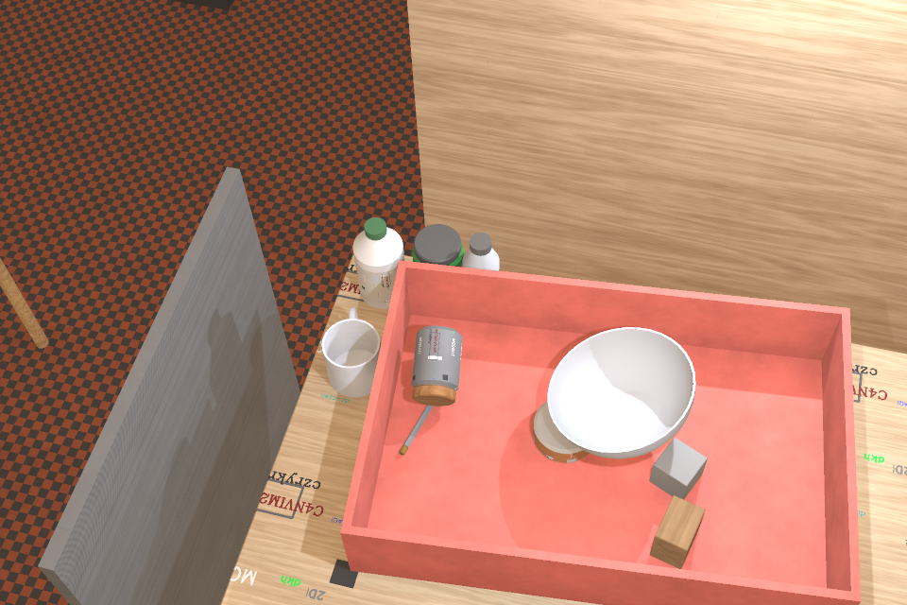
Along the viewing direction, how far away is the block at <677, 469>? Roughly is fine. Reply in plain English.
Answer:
From the viewpoint of this photo, the block at <677, 469> is 1.5 m away.
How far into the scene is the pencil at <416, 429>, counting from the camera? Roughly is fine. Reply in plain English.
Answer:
In this image, the depth of the pencil at <416, 429> is roughly 1.6 m.
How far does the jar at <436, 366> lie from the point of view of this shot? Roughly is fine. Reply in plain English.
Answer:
In this image, the depth of the jar at <436, 366> is roughly 1.6 m.
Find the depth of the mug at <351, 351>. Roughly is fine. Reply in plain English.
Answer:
As far as I can tell, the mug at <351, 351> is 1.7 m from the camera.
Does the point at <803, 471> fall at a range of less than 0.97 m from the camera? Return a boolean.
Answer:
false
